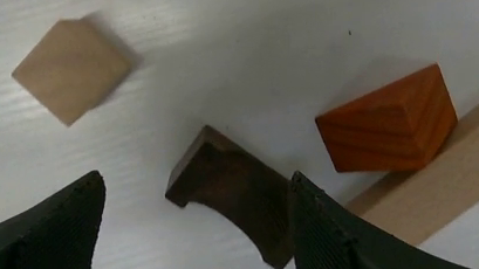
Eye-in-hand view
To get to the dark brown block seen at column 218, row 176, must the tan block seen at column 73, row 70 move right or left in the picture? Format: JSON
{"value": "right"}
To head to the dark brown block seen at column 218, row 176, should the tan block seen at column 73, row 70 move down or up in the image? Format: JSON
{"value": "down"}
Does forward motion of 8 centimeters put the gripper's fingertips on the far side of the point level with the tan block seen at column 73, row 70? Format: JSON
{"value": true}
